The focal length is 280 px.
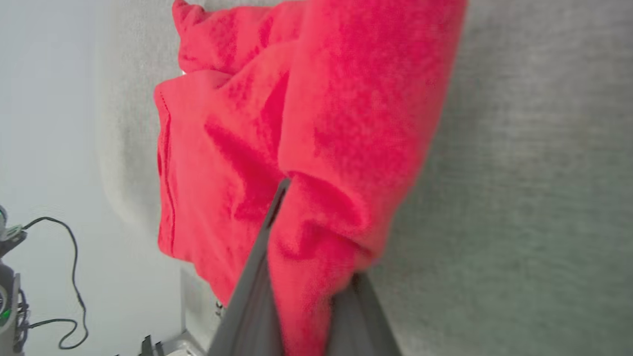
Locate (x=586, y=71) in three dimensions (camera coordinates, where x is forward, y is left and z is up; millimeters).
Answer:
(78, -77, 30)

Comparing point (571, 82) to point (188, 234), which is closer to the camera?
point (571, 82)

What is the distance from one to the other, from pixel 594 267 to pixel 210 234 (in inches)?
6.04

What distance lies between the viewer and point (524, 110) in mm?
89

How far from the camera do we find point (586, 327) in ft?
0.294

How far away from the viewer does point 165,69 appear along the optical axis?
0.246 meters

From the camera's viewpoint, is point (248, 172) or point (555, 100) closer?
point (555, 100)

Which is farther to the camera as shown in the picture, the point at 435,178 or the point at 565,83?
the point at 435,178

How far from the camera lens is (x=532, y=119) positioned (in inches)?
3.47

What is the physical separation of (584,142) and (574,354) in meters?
0.071

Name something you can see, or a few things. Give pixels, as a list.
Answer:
- red fabric [333,111]

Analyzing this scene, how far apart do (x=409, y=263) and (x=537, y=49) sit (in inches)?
3.56

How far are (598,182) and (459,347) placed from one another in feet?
0.269

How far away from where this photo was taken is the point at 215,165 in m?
0.136

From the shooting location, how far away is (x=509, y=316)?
0.104 meters

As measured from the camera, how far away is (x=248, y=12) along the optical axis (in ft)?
0.489

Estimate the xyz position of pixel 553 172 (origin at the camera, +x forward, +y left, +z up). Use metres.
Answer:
(0.087, -0.074, 0.002)

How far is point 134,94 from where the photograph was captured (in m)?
0.315
